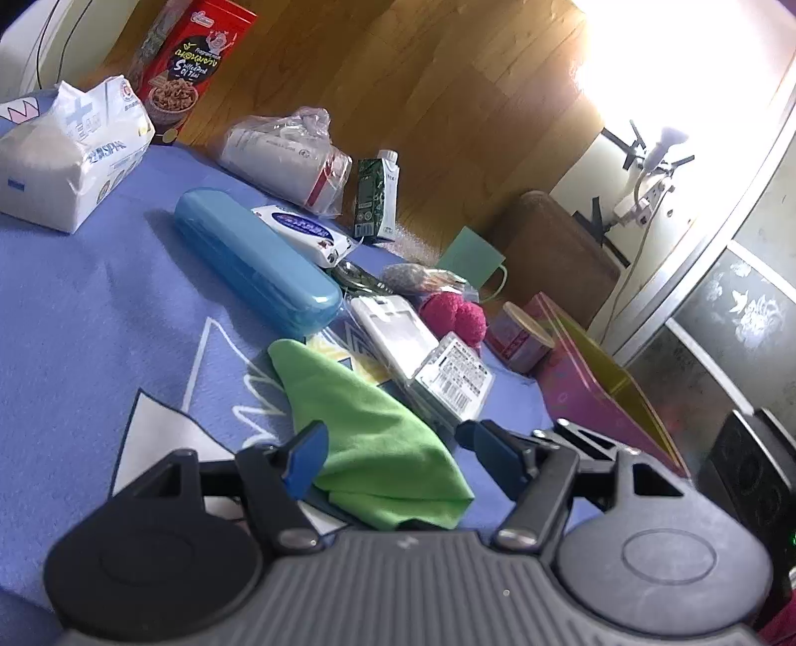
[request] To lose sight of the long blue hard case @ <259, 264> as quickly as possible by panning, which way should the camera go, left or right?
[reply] right
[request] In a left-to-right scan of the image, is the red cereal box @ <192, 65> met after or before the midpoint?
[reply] before
